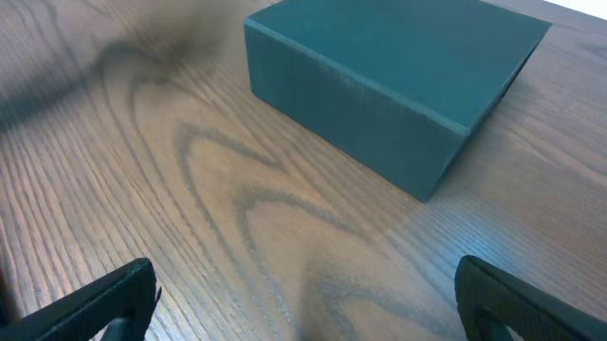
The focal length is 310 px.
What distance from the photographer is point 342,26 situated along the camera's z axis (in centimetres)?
25.5

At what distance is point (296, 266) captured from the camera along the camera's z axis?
0.705 feet

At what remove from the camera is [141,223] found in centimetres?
23.4

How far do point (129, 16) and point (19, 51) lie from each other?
138mm

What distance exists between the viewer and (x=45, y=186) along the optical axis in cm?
25.4

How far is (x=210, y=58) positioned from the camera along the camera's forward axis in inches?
14.59

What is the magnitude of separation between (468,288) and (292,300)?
136mm

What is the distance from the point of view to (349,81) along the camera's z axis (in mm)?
221

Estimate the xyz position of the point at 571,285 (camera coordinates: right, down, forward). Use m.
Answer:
(0.185, 0.080, 0.208)

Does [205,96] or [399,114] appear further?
[205,96]

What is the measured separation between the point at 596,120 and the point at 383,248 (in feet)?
0.912

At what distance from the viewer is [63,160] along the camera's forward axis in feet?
0.887

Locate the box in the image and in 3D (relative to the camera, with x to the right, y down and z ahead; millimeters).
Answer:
(379, 104), at (55, -45, 214)

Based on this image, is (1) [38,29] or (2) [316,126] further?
(1) [38,29]

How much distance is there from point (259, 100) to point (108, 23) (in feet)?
0.901

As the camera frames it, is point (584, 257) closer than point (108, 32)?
Yes

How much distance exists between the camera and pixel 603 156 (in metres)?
0.281

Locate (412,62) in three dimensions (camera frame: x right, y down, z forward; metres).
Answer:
(0.081, -0.077, 0.224)
